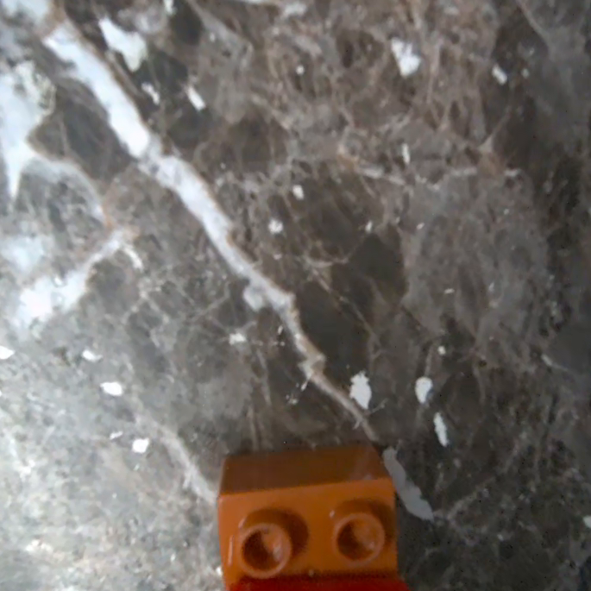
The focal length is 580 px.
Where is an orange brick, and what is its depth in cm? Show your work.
Location: (308, 508)
Endpoints: (219, 518), (394, 509)
Span in pixels = √((394 - 219)² + (518 - 509)²) = 175 px
Actual span ≈ 3.1 cm
Depth = focal length · actual span / span in pixels = 580 · 3.1 / 175 = 10.3 cm
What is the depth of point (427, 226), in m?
0.12
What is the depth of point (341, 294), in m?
0.12
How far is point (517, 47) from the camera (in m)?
0.11
